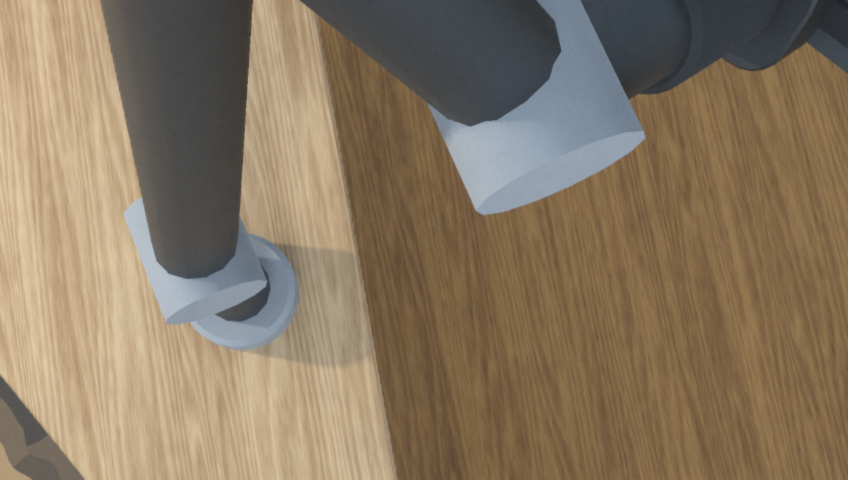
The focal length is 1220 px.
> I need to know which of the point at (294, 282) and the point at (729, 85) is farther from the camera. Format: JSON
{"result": "point at (729, 85)"}
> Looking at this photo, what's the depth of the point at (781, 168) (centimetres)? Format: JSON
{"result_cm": 159.7}
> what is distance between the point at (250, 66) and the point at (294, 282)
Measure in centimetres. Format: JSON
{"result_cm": 17.4}
